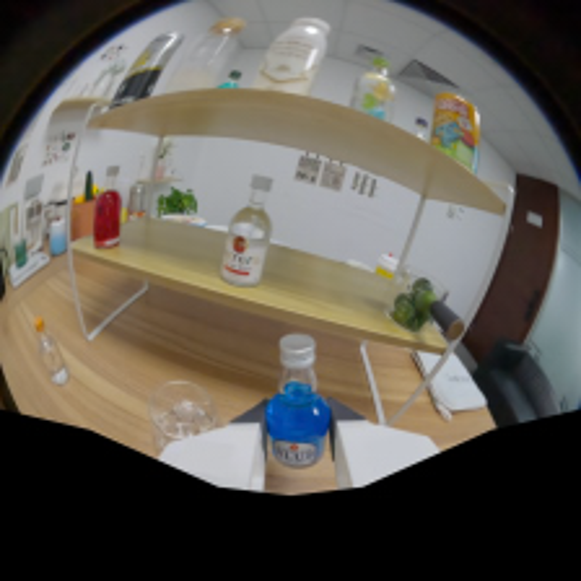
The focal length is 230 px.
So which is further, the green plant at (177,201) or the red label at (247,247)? the green plant
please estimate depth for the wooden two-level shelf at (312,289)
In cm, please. 23.8 centimeters
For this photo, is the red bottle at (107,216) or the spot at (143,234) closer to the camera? the red bottle at (107,216)
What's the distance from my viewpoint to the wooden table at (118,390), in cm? 20.5 centimeters
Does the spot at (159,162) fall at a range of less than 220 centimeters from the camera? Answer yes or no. yes
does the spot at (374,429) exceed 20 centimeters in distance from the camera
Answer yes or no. no
